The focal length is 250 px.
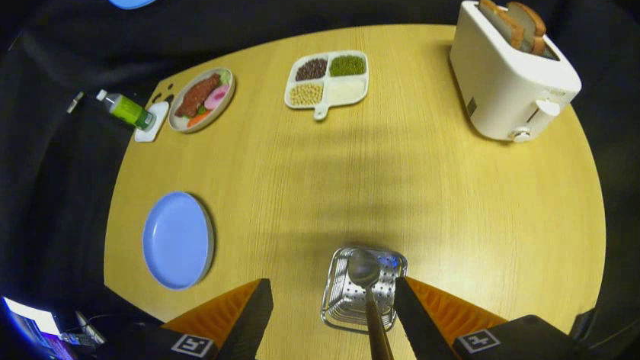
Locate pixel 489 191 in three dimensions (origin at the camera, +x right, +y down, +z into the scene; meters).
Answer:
(0.232, 0.016, 0.287)

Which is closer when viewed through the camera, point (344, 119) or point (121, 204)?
point (344, 119)

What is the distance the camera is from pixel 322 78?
440mm

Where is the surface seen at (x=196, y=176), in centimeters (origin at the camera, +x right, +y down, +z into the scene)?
(-25.6, -1.0, 47.7)

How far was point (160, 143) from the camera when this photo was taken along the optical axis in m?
0.572

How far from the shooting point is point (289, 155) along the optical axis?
41.6 cm

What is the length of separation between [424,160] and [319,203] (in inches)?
6.66

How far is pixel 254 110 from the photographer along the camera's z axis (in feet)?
1.601

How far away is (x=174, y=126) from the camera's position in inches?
21.40

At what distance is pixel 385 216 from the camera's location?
0.327m

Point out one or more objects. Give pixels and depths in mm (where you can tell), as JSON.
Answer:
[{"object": "green bottle", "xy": [125, 109]}, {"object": "white toaster", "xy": [511, 72], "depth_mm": 176}, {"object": "wire cutlery holder", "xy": [356, 293]}, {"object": "blue plate", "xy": [177, 239], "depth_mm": 425}]

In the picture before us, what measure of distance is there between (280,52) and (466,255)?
625 millimetres

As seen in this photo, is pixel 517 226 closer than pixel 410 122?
Yes

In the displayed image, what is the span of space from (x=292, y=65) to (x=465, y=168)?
43.0 centimetres

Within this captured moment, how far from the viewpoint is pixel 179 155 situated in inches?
20.62

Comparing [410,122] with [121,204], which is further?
[121,204]

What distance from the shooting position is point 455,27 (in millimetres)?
416

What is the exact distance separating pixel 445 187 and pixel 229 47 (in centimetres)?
74.1
